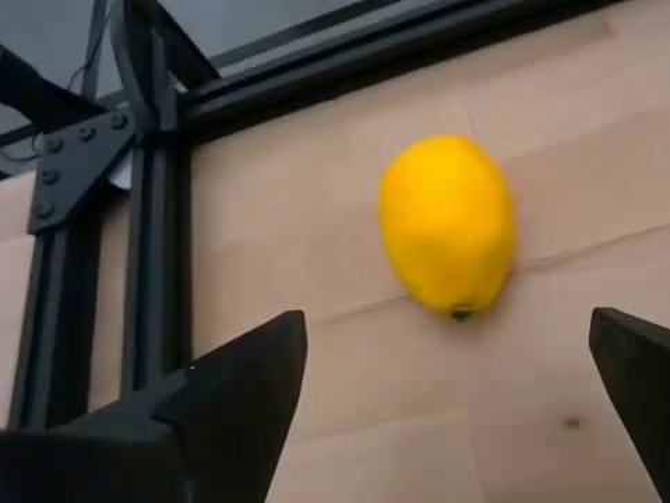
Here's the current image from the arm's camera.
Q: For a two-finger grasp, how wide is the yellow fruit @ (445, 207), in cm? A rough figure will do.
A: 5 cm
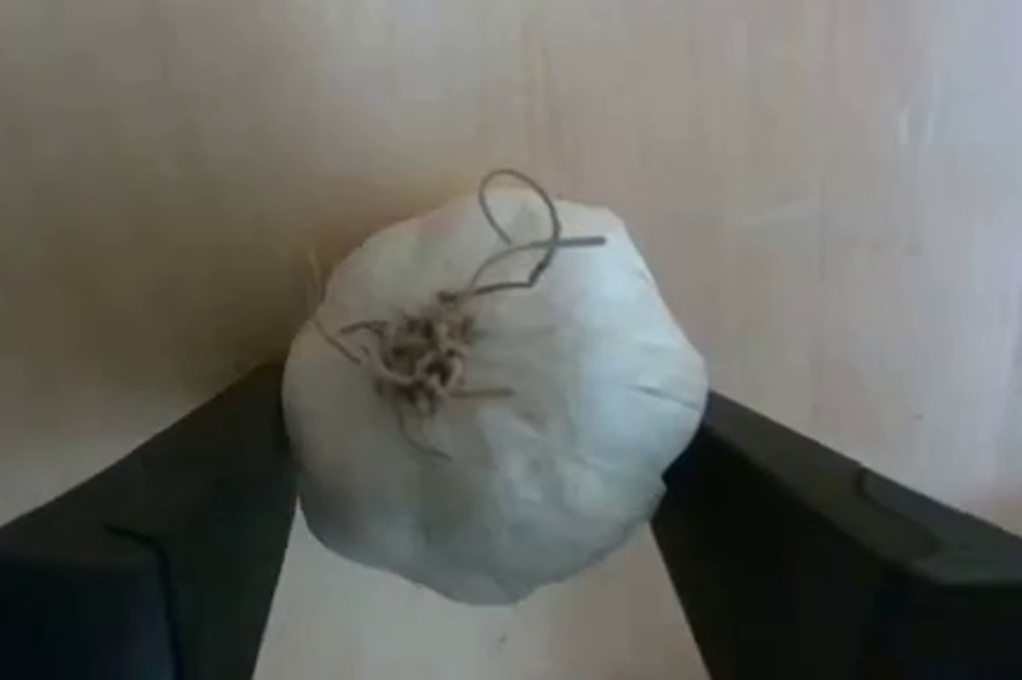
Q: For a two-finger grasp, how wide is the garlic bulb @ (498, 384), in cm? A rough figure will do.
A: 5 cm
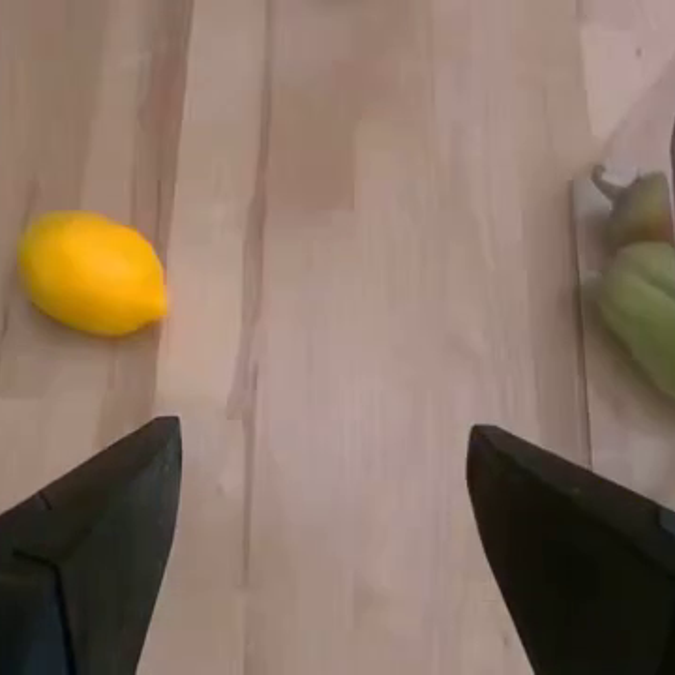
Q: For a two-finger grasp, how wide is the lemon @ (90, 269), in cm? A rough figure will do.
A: 6 cm
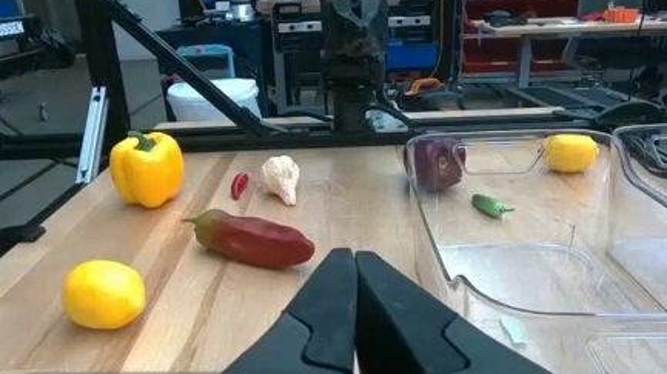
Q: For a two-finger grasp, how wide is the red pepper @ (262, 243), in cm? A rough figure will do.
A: 4 cm
